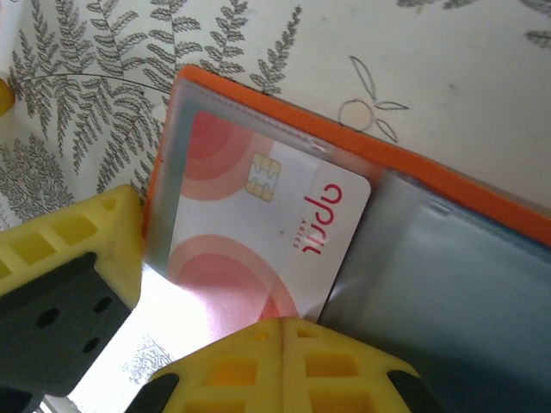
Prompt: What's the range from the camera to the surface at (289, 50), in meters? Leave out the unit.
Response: 0.09

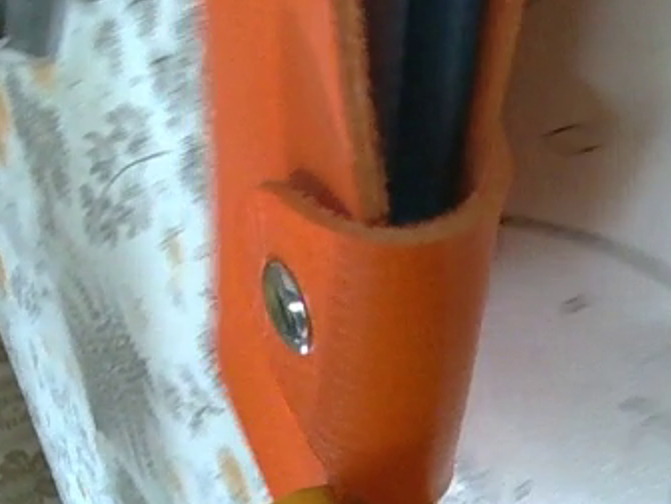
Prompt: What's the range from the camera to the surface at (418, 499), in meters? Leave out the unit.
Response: 0.08

